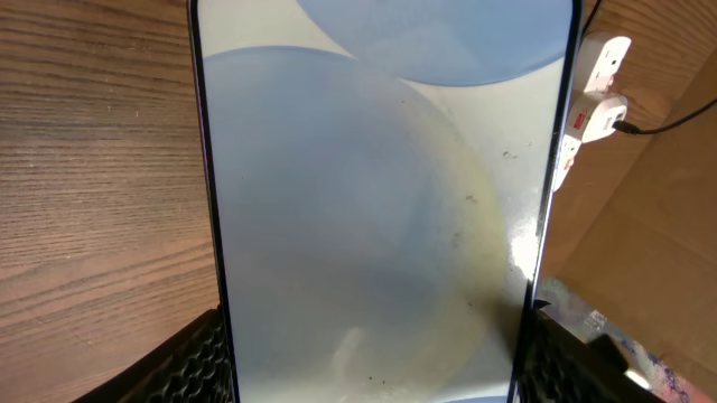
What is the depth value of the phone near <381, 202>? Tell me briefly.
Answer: Looks like 7.8 centimetres.
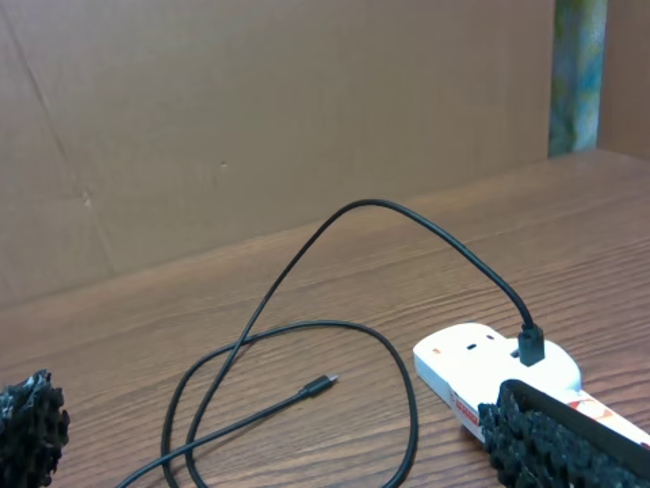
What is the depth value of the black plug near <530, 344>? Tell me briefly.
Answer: Looks like 26.6 centimetres.
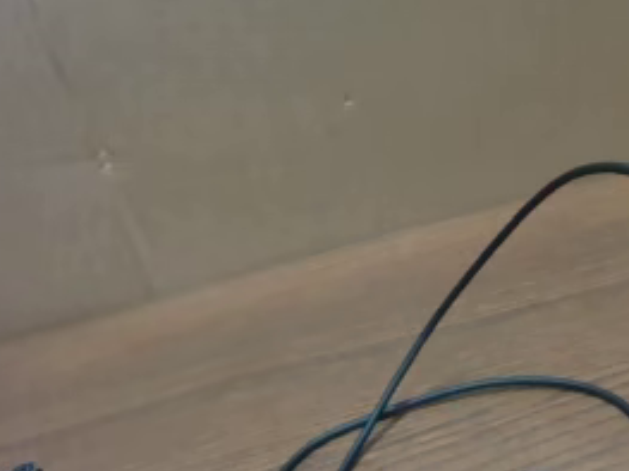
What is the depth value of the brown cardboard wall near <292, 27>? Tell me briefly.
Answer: Looks like 57.9 centimetres.
